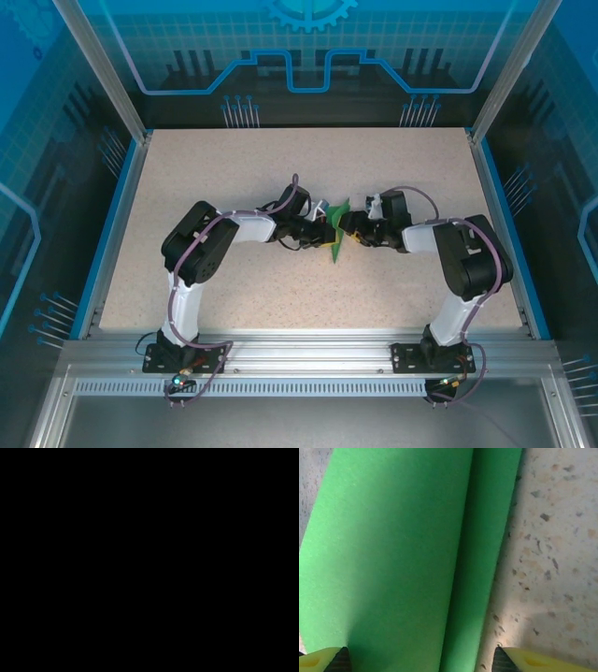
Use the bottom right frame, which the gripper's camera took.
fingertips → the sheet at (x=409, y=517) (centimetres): 4.5
